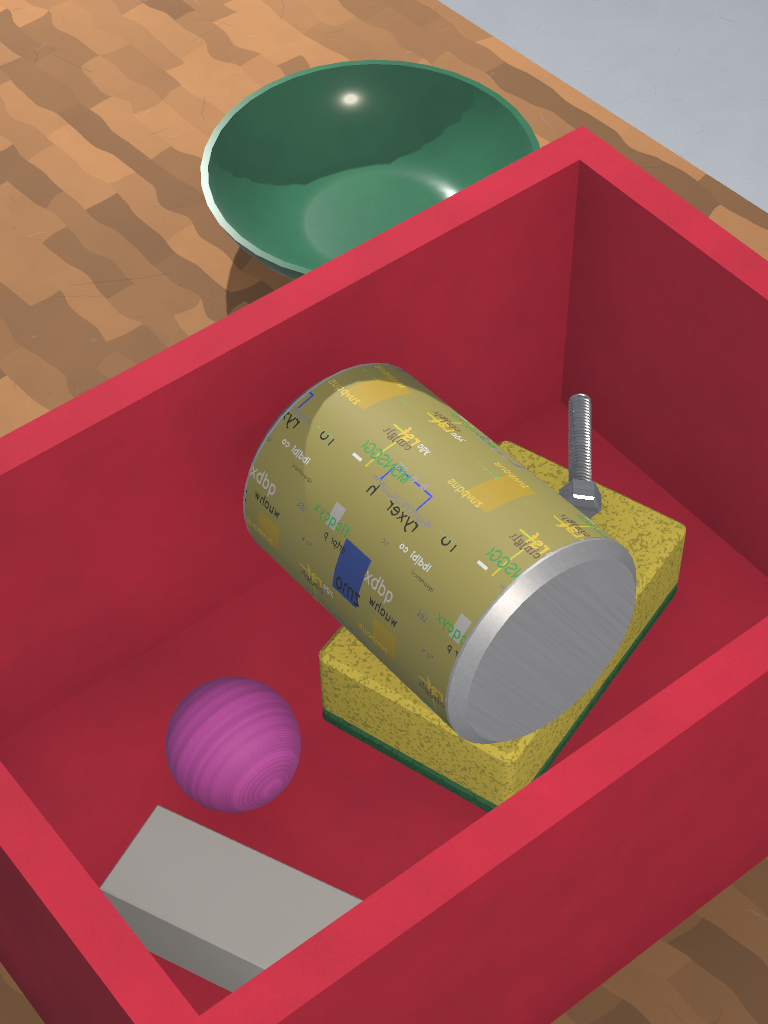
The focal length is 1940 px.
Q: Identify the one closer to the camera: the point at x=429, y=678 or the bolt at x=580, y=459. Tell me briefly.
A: the point at x=429, y=678
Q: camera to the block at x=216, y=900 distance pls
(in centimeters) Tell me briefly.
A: It's roughly 57.0 centimetres from the lens.
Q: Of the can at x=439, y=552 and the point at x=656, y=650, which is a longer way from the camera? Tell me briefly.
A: The point at x=656, y=650, I'd say.
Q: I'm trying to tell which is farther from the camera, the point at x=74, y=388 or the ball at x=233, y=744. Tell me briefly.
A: The point at x=74, y=388 lies farther out.
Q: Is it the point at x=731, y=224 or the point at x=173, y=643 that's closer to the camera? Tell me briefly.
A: The point at x=173, y=643, by the look of it.
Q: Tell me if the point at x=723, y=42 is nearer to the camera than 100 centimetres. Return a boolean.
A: false
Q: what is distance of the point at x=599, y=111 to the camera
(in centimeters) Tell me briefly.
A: 85.4 centimetres, roughly.
